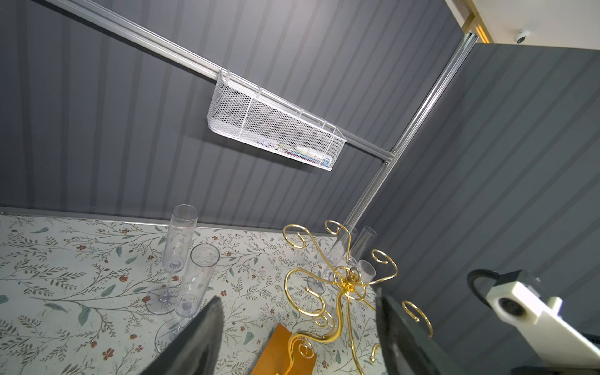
Q1. Give the depth of point column 280, row 47 relative to the camera. Answer in a sentence.
A1. Relative to the camera, point column 280, row 47 sits at a depth of 56.5 centimeters.

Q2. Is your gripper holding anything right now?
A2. No, nothing can be seen held between your gripper's fingers.

Q3. Does point column 184, row 125 sit beyond the 80 centimeters mark from the camera?
A3. no

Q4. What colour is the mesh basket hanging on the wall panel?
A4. White

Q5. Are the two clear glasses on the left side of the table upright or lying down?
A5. They are standing upright.

Q6. How much distance separates the camera from the rack at column 348, row 285? Answer in a sentence.
A6. Looking through the camera, the rack at column 348, row 285 is about 32.7 centimeters away.

